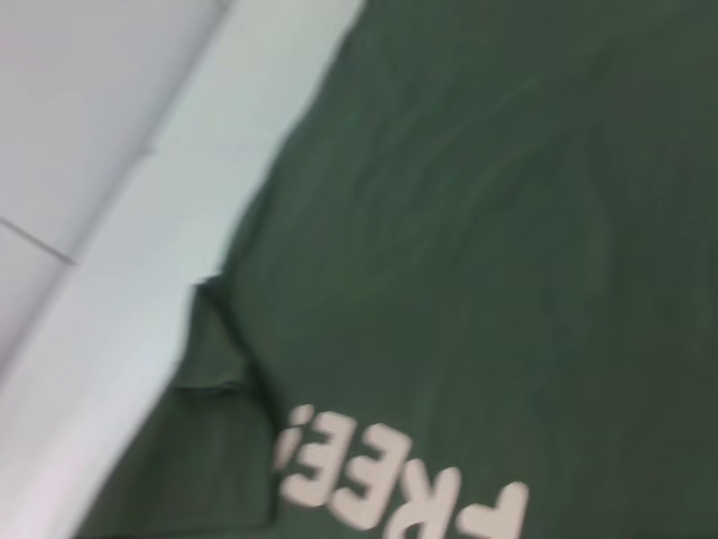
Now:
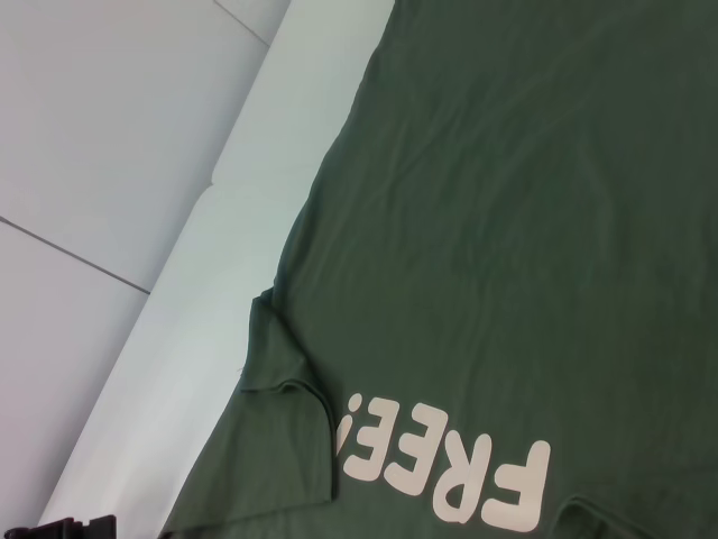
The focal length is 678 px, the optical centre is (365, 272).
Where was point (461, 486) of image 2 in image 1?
[421, 525]
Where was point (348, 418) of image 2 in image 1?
[293, 431]
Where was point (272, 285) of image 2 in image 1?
[216, 272]
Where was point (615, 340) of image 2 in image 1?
[607, 377]
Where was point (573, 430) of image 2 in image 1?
[555, 474]
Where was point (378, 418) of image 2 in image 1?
[329, 435]
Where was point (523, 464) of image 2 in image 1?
[495, 506]
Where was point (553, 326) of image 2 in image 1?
[537, 353]
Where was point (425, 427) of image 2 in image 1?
[384, 451]
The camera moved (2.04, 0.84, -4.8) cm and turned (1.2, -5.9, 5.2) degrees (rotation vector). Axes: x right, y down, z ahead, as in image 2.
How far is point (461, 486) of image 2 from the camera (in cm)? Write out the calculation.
Same point in image 1: (421, 525)
Lens distortion: small
With the camera's turn undone = (421, 525) rotated by (-1.2, 5.9, -5.2) degrees = (517, 536)
Disparity in x = 517 - 461 = 56 px
Pixels from centre = 517 - 365 = 152 px
Depth = (focal length * move right - pixels from centre * move ahead) / disparity = (678 * 2.04 - 152 * (-4.8)) / 56 = (1383.12 - (-729.6)) / 56 = 2112.72 / 56 = 37.7 cm
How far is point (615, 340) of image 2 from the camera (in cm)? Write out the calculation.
Same point in image 1: (607, 377)
Lens distortion: small
With the camera's turn undone = (607, 377) rotated by (-1.2, 5.9, -5.2) degrees = (700, 370)
Disparity in x = 700 - 615 = 85 px
Pixels from centre = 700 - 365 = 335 px
Depth = (focal length * move right - pixels from centre * move ahead) / disparity = (678 * 2.04 - 335 * (-4.8)) / 85 = (1383.12 - (-1608)) / 85 = 2991.12 / 85 = 35.2 cm
